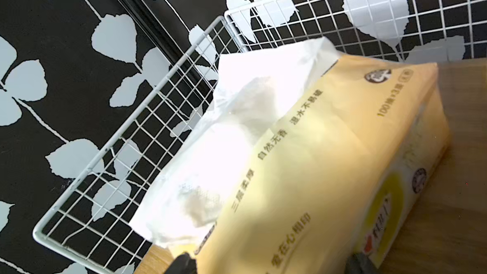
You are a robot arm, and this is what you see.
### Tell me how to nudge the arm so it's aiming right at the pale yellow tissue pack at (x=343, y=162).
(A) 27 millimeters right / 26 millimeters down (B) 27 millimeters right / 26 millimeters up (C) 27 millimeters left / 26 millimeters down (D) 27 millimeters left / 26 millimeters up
B

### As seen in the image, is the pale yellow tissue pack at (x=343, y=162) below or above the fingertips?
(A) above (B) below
A

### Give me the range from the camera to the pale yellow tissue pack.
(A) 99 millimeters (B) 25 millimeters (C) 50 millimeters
A

